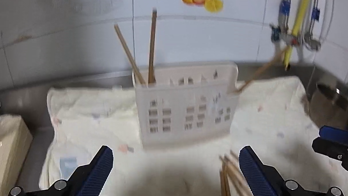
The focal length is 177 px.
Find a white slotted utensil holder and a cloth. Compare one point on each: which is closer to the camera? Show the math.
White slotted utensil holder: pixel (185, 109), depth ≈ 29.0 cm
Cloth: pixel (105, 121), depth ≈ 36.5 cm
Compare the depths: 29.0 < 36.5
Answer: white slotted utensil holder
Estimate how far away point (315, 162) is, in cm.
28.7
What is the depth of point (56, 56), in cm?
31.4
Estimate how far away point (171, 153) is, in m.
0.327
